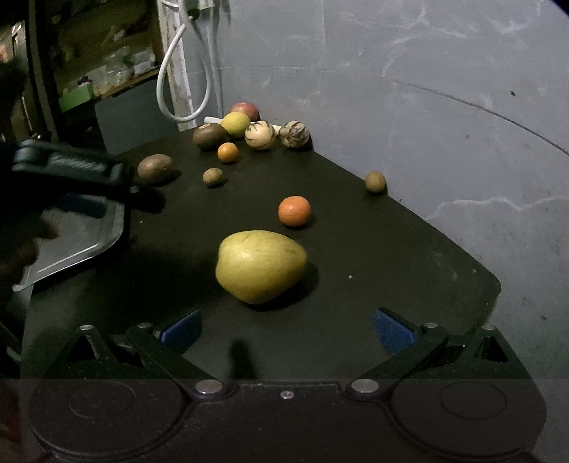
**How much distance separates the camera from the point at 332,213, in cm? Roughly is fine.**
I'd estimate 29 cm.

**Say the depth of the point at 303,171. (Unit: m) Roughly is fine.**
About 0.37 m.

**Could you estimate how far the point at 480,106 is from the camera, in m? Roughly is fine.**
Looks like 0.16 m.

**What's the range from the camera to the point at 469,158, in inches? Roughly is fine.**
The camera is 8 in from the point at 469,158.

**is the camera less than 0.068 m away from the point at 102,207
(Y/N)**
N

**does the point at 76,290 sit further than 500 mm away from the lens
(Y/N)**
N

